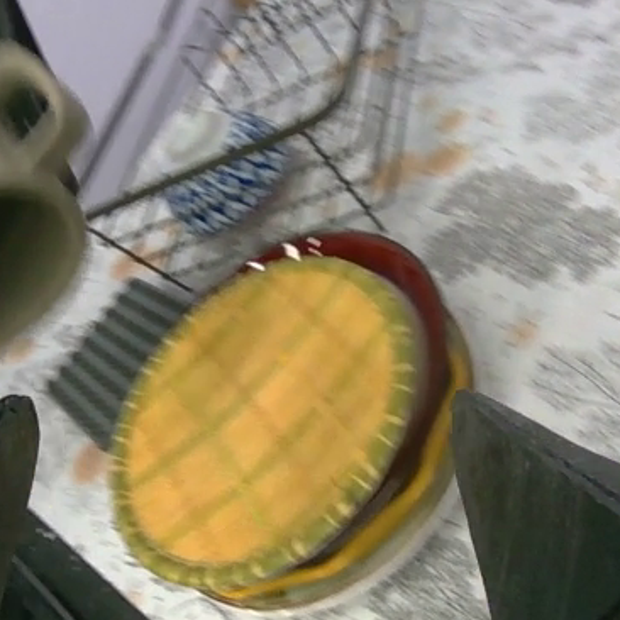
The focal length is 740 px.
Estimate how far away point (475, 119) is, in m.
0.50
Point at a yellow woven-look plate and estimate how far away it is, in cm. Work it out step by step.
Pixel: (271, 397)
Opposite edges: (148, 566), (379, 278)
Size in pixels = sqrt((379 - 148)^2 + (566 - 278)^2) = 369 px
True size: about 17.6 cm
Distance = focal length * true size / size in pixels = 740 * 17.6 / 369 = 35.3 cm
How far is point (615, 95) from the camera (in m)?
0.43
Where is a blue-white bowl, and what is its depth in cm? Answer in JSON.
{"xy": [210, 200], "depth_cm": 56.4}
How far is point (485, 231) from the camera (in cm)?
43.5
